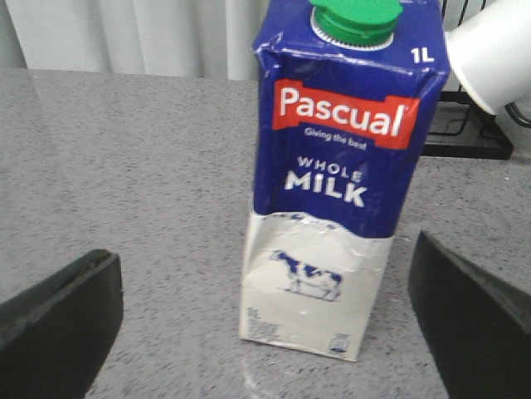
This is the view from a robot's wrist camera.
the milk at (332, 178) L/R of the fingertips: Right
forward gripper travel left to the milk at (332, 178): 68 mm
